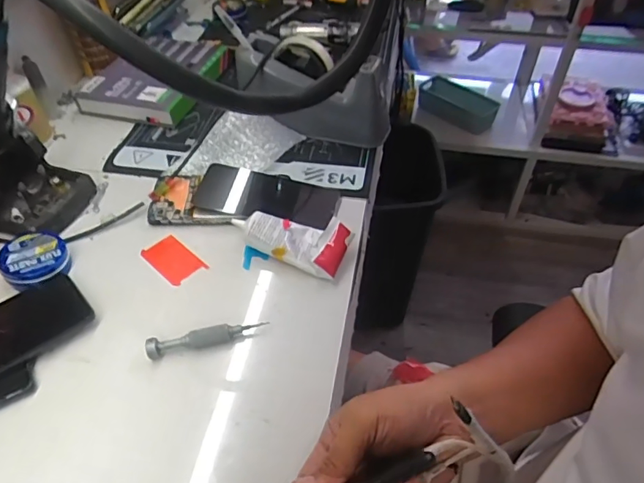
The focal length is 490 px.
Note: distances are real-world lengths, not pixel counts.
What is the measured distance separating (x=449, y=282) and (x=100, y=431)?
120.6 centimetres

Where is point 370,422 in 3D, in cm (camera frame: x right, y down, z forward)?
(3.3, 12.3, 33.3)

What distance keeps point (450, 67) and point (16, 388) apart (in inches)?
90.66

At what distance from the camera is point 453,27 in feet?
4.673

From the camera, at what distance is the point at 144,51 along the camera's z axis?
0.324 m

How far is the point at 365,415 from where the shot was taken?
338 mm

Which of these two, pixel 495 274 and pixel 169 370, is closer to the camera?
pixel 169 370

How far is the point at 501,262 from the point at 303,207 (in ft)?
3.521

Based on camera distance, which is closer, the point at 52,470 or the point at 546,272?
the point at 52,470

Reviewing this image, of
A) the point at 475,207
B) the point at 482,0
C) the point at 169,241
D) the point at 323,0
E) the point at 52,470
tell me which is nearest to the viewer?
the point at 52,470

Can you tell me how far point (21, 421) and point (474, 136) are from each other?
1.323 meters

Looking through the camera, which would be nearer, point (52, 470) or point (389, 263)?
point (52, 470)

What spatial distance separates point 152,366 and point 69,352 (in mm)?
81

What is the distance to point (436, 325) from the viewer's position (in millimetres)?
1355

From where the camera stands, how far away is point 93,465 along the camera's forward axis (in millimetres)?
377

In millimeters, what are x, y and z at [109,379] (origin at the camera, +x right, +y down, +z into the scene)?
(-186, 121, 432)

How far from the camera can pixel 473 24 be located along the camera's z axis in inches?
56.83

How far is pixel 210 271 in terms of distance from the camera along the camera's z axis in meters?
0.516

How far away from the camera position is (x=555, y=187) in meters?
1.551

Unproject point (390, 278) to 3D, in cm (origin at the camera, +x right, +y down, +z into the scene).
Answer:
(18.1, 9.7, 129.4)

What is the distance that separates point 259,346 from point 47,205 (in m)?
0.316

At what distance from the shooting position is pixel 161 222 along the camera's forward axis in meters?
0.555

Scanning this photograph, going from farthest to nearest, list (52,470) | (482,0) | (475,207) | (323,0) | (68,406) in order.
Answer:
(475,207) > (482,0) > (323,0) > (68,406) > (52,470)
